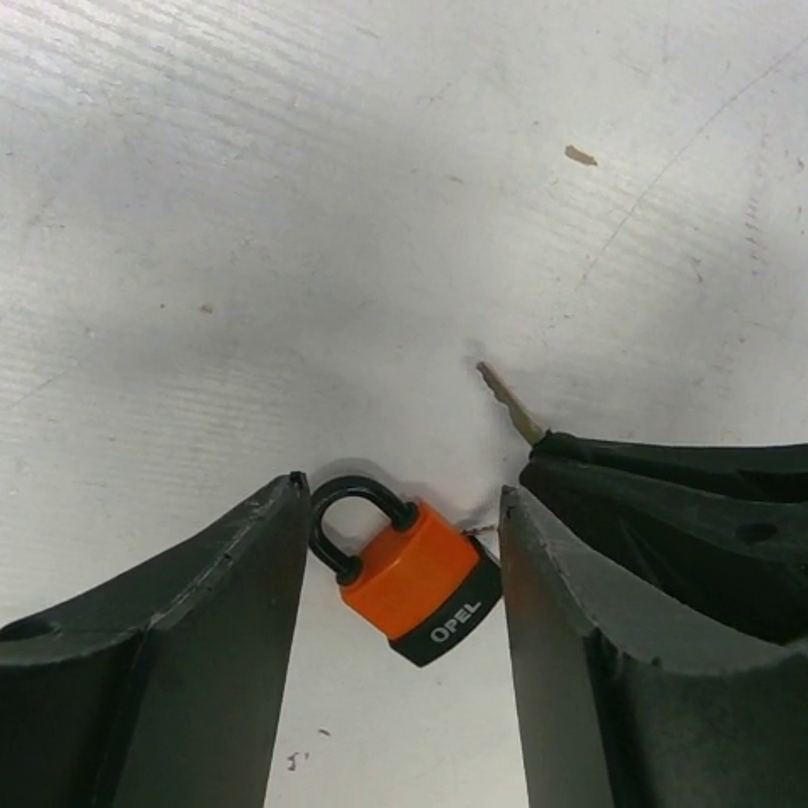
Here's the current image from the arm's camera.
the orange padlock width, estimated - 42 mm.
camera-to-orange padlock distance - 239 mm.
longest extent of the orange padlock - 70 mm.
